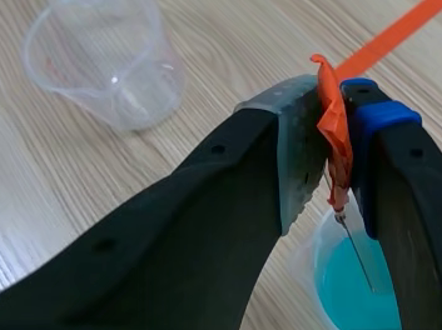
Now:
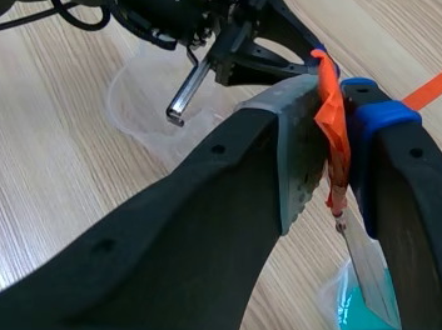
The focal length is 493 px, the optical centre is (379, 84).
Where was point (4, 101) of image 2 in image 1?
out of view
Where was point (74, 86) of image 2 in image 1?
[1, 47]
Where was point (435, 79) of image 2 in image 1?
[415, 8]
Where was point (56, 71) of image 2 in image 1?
out of view
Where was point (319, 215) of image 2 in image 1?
hidden
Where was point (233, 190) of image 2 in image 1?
on the gripper
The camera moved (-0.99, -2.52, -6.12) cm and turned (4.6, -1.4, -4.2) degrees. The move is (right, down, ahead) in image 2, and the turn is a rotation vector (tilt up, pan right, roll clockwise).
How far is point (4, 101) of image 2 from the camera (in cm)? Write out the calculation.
In image 1: out of view, so can't triangulate
Estimated depth ~ 50.7 cm
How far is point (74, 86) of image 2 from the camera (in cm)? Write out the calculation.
In image 1: (1, 47)
Lens distortion: too large to triangulate
Estimated depth ~ 51.6 cm
